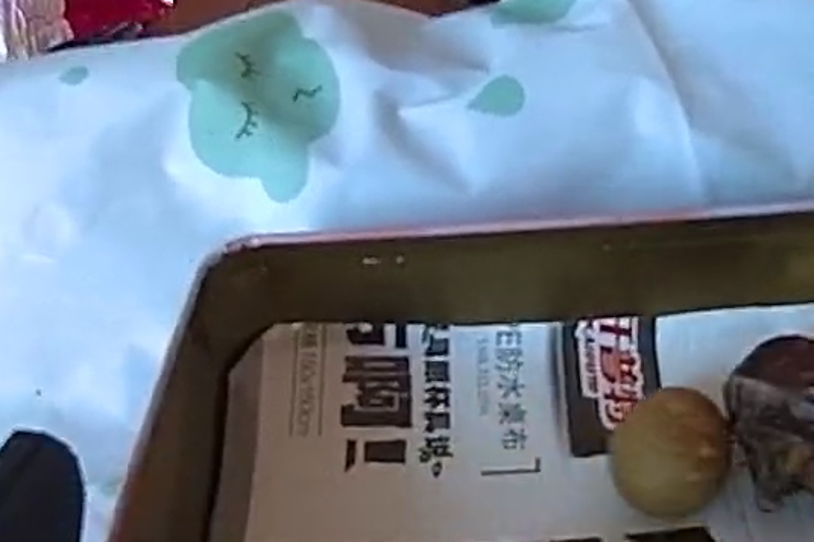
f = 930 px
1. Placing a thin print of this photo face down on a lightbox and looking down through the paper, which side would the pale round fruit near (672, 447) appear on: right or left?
left
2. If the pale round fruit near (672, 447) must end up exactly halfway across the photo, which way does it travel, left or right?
left
